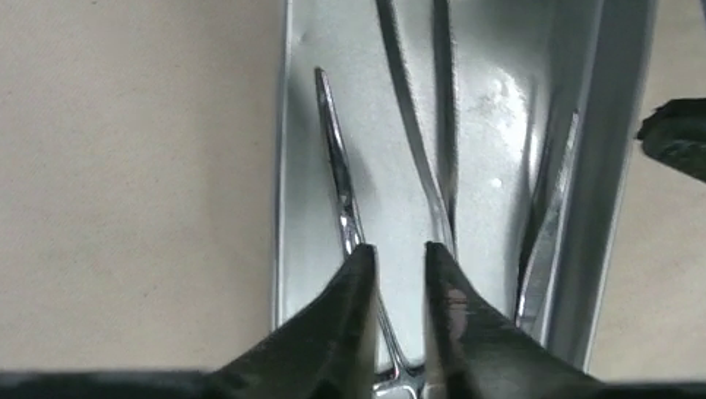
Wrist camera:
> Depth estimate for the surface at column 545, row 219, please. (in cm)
~18.9 centimeters
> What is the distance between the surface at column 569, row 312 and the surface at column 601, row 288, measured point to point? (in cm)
~1.3 centimeters
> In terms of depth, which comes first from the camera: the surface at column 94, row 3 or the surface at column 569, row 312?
the surface at column 94, row 3
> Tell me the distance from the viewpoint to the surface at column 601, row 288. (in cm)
~19.4 centimeters
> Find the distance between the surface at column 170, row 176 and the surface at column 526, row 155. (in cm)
~10.0 centimeters
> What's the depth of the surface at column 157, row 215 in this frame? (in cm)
~17.9 centimeters
